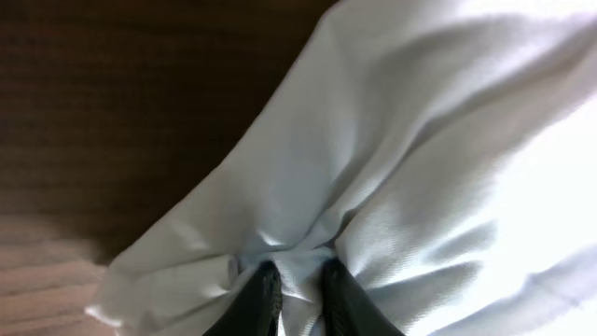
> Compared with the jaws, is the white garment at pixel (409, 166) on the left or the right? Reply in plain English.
Right!
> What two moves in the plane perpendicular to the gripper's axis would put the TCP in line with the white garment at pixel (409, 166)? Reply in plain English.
It's 35 mm to the right and 31 mm up.
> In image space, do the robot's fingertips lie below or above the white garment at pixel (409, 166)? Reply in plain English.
The robot's fingertips appear below the white garment at pixel (409, 166) in the photo.
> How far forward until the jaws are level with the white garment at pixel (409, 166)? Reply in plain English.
Roughly 15 mm.
